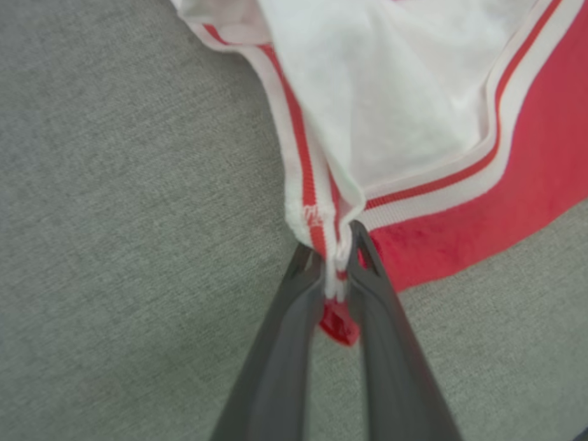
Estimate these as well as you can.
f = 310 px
Seen from the camera, point (133, 402) lies at a depth of 4.8 in.
The straight-line distance between point (568, 154) and point (559, 181) is 0.5 in.
The depth of point (531, 384) is 5.3 in.
Seen from the camera, point (559, 181) lies at a depth of 4.7 in.
By my estimate, point (204, 296) is 4.7 in from the camera.
Point (224, 240) sits 4.7 in from the camera.
